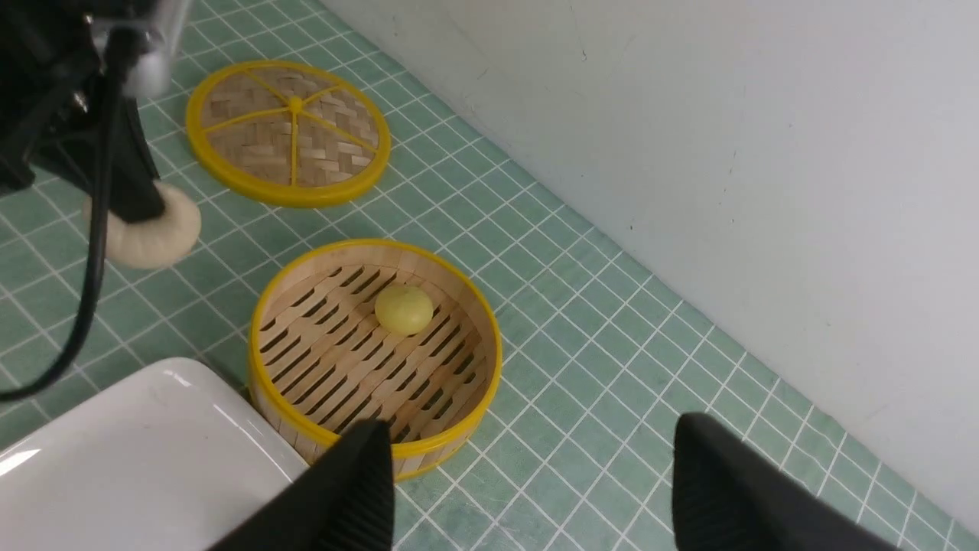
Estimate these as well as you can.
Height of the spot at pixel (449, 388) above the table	33 mm
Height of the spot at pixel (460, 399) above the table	37 mm
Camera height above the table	589 mm
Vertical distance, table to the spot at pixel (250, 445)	19 mm
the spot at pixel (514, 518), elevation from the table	0 mm
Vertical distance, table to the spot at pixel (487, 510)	0 mm
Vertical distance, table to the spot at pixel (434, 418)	33 mm
